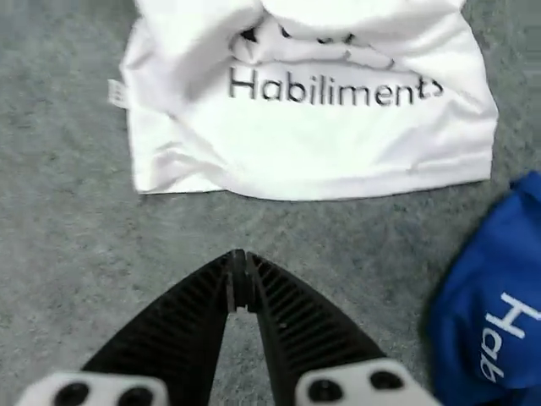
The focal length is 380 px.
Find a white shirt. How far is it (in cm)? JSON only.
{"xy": [313, 127], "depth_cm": 23.5}
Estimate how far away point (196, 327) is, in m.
0.10
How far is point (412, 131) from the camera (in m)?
0.23
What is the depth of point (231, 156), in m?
0.23
